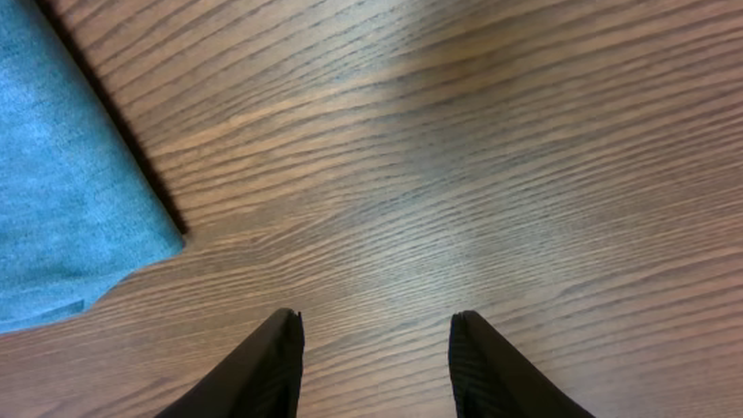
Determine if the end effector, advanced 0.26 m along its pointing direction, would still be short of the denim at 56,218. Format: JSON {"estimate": false}
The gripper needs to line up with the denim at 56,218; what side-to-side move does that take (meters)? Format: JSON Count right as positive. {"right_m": -0.197}
